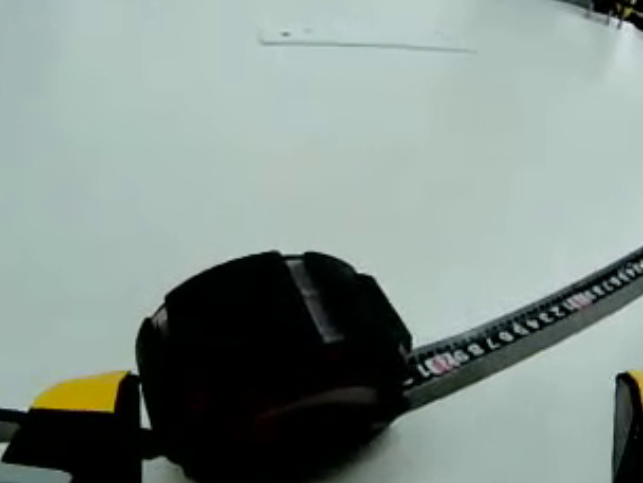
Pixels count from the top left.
**Question:** the point at (451, 166) or the case located at (276, 365) nearer to camera
**Answer:** case located at (276, 365)

**Question:** Report the point-to-point distance between the case located at (276, 365) and the point at (616, 363). [cm] Number only.
**Answer:** 20.5

**Question:** What's the length of the vector from the point at (246, 170) to the point at (625, 157) (cm)? Number only.
**Answer:** 39.2

**Question:** From the camera's viewpoint, is the point at (534, 100) closer in than the point at (616, 363)? Reply YES or NO.
**Answer:** NO

**Question:** Which has the larger depth value, the point at (625, 157) or the point at (246, 170)?
**Answer:** point at (625, 157)

**Question:** Tell me the distance from the camera to the point at (377, 47). [cm] Number only.
**Answer:** 49.4

